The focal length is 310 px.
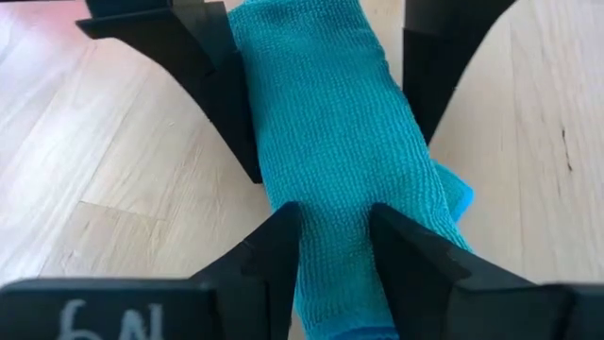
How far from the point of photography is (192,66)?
0.310 ft

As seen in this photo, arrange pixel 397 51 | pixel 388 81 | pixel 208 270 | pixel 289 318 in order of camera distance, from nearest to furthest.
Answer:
pixel 208 270 → pixel 289 318 → pixel 388 81 → pixel 397 51

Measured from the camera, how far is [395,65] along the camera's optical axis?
161 millimetres

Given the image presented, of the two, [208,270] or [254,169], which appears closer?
[208,270]

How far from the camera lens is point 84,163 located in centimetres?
14.5

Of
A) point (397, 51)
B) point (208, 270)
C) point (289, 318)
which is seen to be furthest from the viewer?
point (397, 51)

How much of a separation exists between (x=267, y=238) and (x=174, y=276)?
0.07 meters

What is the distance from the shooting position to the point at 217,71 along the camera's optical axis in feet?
0.32

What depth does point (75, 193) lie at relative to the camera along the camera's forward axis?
0.14 m

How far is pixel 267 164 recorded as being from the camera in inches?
4.49

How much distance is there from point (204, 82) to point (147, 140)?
68mm

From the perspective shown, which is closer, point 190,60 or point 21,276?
point 190,60

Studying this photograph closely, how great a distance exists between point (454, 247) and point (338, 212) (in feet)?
0.13

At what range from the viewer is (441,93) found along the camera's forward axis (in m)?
0.12

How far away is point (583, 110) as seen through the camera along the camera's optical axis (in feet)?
0.48

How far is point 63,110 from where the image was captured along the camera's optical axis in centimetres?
15.9

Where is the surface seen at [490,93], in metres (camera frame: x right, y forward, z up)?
(0.094, 0.152, 0.039)

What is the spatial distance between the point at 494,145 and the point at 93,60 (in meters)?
0.22

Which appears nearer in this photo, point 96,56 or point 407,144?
point 407,144

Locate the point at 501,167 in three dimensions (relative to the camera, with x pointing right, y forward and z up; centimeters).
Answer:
(8.9, 13.5, 0.1)

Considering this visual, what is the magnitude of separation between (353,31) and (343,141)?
0.163ft

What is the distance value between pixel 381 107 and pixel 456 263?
0.07 metres

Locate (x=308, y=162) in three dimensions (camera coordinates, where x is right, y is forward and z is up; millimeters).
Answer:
(2, 108, 3)
